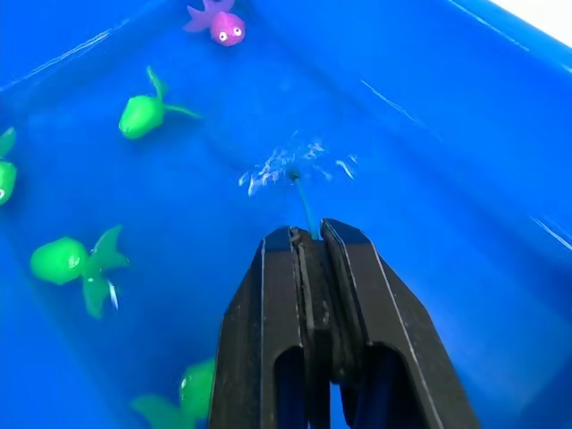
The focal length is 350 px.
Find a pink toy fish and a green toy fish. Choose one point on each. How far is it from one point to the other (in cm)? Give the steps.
Pink toy fish: at (227, 27), depth: about 17.1 cm
Green toy fish: at (63, 259), depth: about 13.2 cm
Offset across the image: about 12.2 cm
Depth offset = 17.1 - 13.2 = 3.9 cm
Total distance = sqrt(offset across the image^2 + depth offset^2) = sqrt(12.2^2 + 3.9^2) = 12.8 cm
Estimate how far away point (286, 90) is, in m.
0.164
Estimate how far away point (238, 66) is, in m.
0.171
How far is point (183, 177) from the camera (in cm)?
15.5
